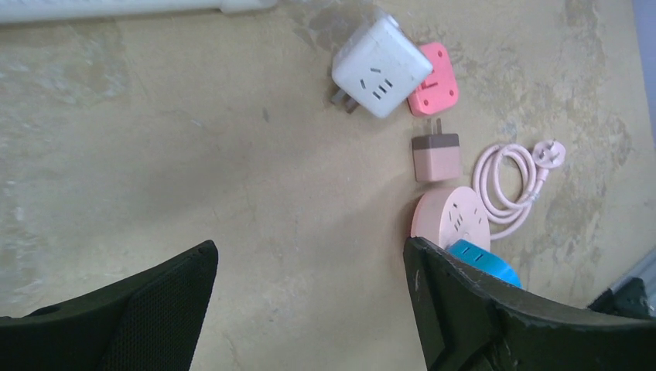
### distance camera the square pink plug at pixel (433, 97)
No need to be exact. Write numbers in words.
Thirty-two centimetres.

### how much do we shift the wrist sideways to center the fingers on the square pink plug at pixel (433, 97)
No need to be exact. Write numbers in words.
Eleven centimetres to the right.

